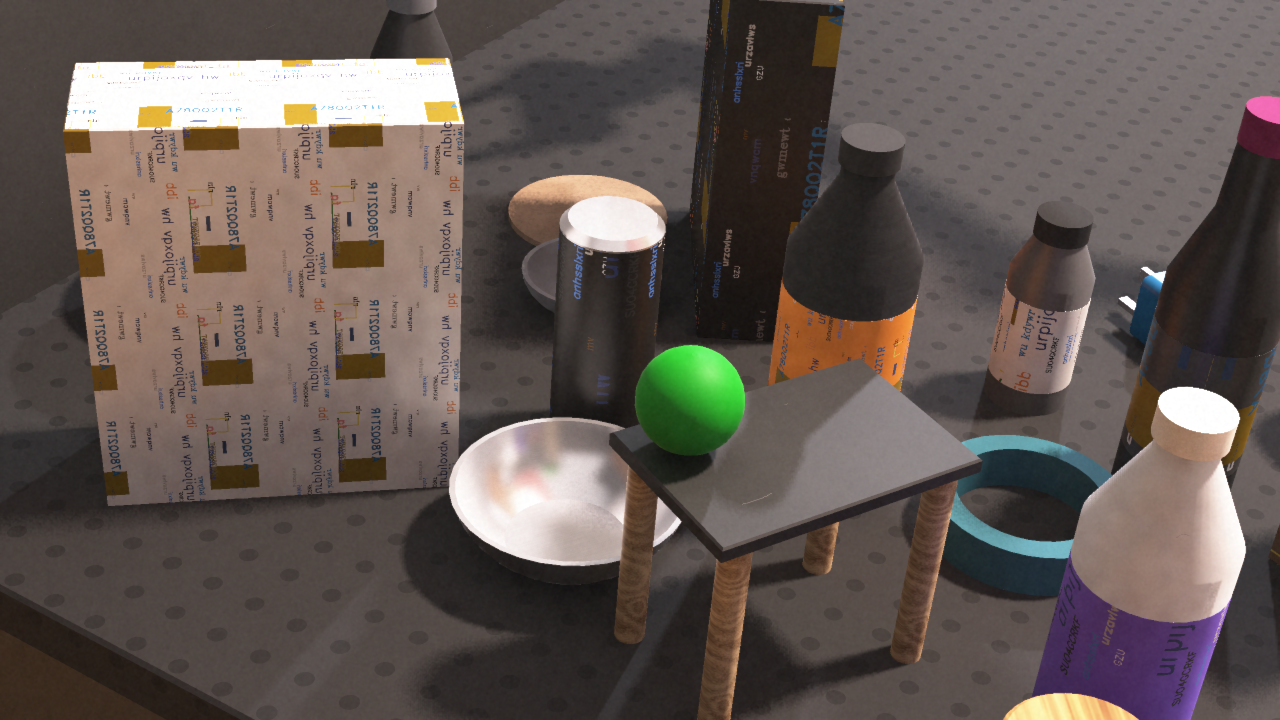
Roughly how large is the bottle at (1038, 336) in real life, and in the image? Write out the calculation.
True size: about 12.3 cm
Opposite edges: (1021, 413), (1068, 202)
Size in the image = sqrt((1068 - 1021)^2 + (413 - 202)^2) = 216 px
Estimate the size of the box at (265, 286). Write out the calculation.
True size: about 21.7 cm
Opposite edges: (262, 61), (268, 496)
Size in the image = sqrt((268 - 262)^2 + (496 - 61)^2) = 435 px
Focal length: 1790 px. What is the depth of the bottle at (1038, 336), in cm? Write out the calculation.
Depth = focal length * true size / size in the image = 1790 * 12.3 / 216 = 101.9 cm
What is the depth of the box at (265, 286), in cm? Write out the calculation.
Depth = focal length * true size / size in the image = 1790 * 21.7 / 435 = 89.3 cm
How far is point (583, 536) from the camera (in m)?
0.884
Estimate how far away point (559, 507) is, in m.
0.902
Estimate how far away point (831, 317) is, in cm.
85.2
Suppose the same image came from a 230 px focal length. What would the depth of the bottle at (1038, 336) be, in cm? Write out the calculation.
Depth = focal length * true size / size in the image = 230 * 12.3 / 216 = 13.1 cm
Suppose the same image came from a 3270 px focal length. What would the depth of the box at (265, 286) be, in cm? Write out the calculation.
Depth = focal length * true size / size in the image = 3270 * 21.7 / 435 = 163.1 cm
